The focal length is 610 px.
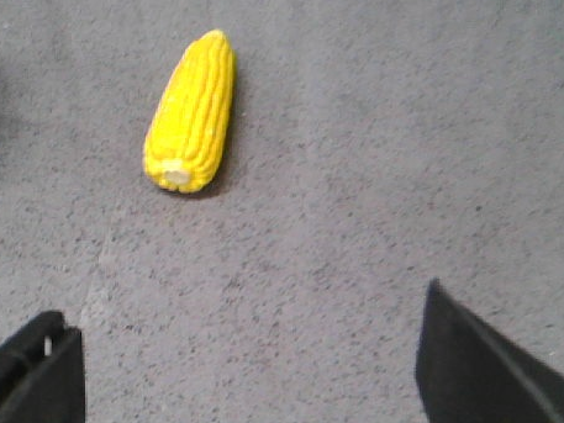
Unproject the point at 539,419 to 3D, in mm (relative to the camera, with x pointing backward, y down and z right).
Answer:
(-78, 25, 31)

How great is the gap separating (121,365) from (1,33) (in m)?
0.374

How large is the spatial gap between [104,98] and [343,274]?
24.7 centimetres

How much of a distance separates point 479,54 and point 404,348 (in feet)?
1.025

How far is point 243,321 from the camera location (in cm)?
33.8

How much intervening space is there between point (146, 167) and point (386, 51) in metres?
0.261

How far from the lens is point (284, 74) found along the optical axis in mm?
508

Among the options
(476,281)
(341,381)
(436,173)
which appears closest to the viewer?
(341,381)

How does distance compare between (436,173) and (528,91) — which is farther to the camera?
(528,91)

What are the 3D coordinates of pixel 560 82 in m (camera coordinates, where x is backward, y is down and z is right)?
(-0.512, -0.106, 0.225)

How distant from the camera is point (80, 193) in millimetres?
400

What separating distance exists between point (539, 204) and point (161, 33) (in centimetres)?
34.8

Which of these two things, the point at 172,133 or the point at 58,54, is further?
the point at 58,54

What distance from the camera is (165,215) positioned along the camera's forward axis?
0.391m

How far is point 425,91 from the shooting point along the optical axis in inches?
19.58

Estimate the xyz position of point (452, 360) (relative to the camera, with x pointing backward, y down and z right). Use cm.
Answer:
(-10.3, 2.4, 2.7)

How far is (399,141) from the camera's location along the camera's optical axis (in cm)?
45.2

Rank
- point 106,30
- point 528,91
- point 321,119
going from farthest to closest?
point 106,30 > point 528,91 > point 321,119

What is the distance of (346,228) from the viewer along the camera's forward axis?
38.9 centimetres

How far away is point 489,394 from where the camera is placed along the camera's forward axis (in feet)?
0.299

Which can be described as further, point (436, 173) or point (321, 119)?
point (321, 119)

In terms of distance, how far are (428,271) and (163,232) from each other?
16.2 cm

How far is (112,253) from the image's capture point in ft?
1.200
